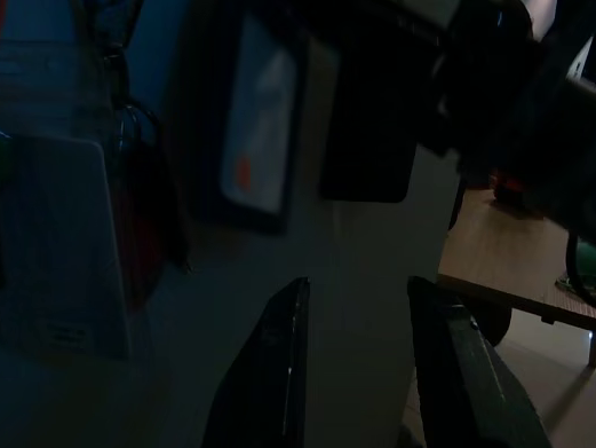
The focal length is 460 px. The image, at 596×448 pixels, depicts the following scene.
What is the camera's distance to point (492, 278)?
0.564 meters

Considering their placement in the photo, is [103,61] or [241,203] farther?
[241,203]

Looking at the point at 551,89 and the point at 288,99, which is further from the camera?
the point at 288,99

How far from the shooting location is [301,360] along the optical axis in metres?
0.083

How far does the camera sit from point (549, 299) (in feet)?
1.707

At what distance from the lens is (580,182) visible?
0.183m

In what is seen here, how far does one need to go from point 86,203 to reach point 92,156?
0.057ft

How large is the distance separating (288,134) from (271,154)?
16 mm

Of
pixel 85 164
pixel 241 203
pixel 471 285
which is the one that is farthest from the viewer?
pixel 471 285

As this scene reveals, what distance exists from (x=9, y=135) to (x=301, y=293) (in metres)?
0.110

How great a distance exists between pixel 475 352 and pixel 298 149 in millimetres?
218

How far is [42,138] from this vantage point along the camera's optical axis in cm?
14.6

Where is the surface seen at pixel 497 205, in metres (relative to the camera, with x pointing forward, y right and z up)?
(0.830, 0.371, 0.035)

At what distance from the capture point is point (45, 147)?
148 mm

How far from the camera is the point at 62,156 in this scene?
149 mm

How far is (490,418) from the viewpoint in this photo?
63 mm

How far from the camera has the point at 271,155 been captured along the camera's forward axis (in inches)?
9.23

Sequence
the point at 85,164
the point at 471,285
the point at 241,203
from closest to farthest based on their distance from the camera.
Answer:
the point at 85,164
the point at 241,203
the point at 471,285

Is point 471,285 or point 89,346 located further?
point 471,285

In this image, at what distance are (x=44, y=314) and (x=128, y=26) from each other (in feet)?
0.364

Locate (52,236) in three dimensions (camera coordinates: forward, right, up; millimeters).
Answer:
(162, -85, -4)

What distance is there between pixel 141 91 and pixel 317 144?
0.423ft

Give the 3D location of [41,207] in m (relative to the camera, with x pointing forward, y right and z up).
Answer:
(0.158, -0.086, 0.005)
